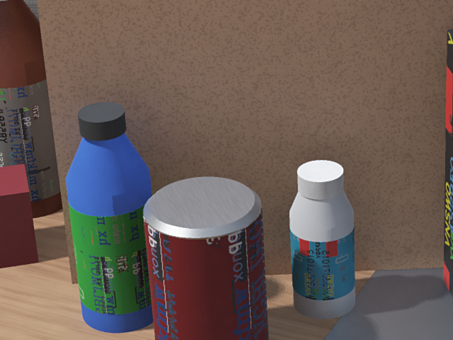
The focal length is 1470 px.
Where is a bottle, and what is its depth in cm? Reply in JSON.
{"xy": [322, 243], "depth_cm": 96.3}
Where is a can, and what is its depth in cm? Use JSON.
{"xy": [207, 261], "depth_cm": 89.4}
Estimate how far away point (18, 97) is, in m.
1.087
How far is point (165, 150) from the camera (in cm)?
99.7
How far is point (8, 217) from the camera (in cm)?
105.4
